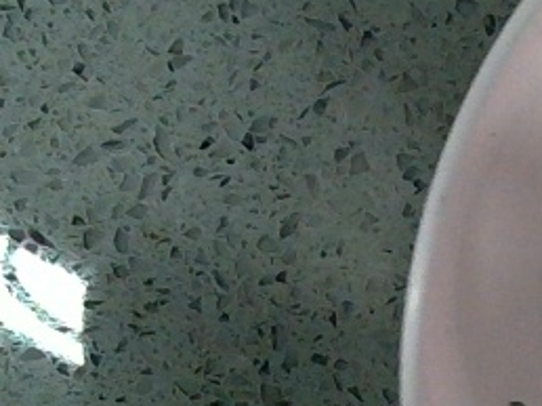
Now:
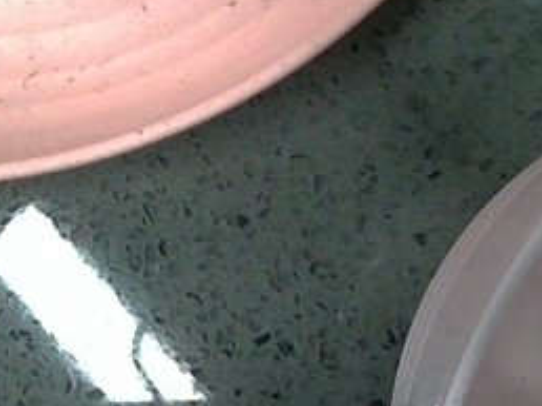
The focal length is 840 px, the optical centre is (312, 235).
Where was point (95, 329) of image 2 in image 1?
out of view
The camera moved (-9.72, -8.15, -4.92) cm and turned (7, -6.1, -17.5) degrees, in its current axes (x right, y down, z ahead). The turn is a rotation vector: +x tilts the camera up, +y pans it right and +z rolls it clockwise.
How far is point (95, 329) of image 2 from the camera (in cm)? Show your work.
Match in image 1: out of view, so can't triangulate
Estimated depth ≈ 16.7 cm
